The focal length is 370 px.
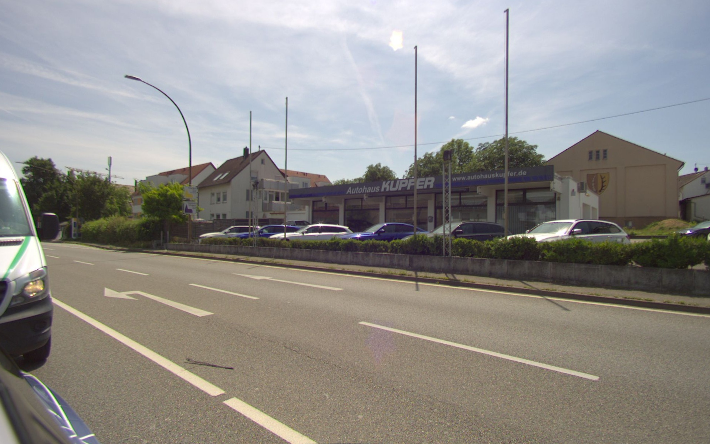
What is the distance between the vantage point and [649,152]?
43.4 meters

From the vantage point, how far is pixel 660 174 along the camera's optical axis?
42.9 meters

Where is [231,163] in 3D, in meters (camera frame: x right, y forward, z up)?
(-17.71, 55.33, 8.36)

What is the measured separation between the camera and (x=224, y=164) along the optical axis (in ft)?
189

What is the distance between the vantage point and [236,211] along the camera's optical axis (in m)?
47.5

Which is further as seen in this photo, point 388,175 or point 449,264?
point 388,175

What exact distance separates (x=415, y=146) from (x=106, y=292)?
9.55 m

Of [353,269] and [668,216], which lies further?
[668,216]

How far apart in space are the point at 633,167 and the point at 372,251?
46.5 m

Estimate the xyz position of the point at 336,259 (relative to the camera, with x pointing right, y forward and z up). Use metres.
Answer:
(-0.47, 13.62, -1.37)

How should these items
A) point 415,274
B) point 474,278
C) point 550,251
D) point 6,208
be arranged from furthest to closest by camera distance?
1. point 415,274
2. point 474,278
3. point 550,251
4. point 6,208

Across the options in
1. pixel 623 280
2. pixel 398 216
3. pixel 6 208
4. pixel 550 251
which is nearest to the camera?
pixel 6 208

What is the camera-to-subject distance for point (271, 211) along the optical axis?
45784mm

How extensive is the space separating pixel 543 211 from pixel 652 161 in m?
30.7

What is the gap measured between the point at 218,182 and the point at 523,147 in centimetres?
3844

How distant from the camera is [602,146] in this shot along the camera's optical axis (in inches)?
1817

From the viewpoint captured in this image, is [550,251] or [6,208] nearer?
[6,208]

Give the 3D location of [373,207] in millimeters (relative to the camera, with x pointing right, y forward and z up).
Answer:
(2004, 30779, 1051)

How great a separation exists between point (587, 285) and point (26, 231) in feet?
32.2

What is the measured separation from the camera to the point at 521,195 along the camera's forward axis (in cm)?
2139

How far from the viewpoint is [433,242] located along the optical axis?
11004 millimetres

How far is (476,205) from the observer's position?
26664 millimetres

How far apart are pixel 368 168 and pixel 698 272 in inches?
2047
